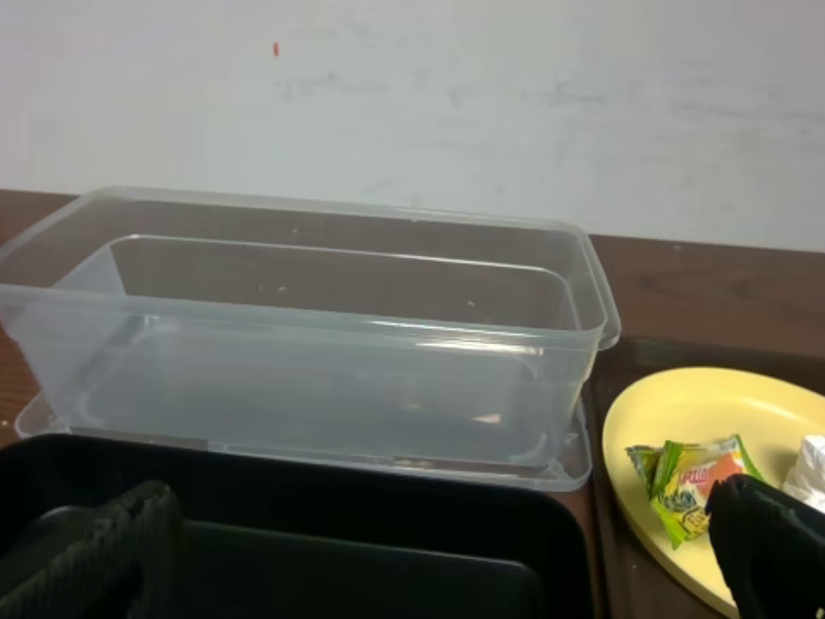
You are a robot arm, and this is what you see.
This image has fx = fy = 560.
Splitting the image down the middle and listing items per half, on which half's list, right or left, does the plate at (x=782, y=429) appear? Right.
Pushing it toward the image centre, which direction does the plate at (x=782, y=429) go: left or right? Left.
